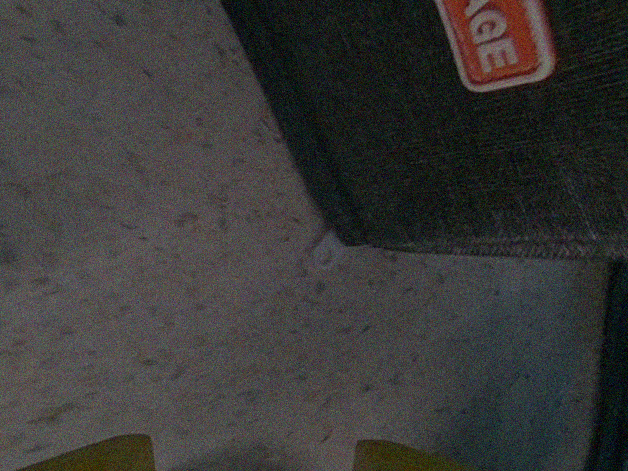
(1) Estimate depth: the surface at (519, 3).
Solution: 0.103 metres.
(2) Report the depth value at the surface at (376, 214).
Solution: 0.159 metres.
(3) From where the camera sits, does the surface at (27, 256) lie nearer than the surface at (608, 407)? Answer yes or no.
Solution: Yes.
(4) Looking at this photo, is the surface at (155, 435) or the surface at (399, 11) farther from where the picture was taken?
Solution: The surface at (155, 435).
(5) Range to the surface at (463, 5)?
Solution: 0.110 metres.
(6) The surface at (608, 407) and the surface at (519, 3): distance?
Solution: 0.198 metres.
